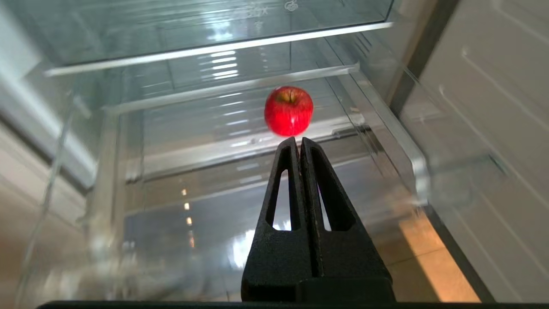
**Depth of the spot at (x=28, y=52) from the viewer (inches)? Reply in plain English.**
Seen from the camera, the spot at (x=28, y=52) lies at a depth of 12.9 inches.

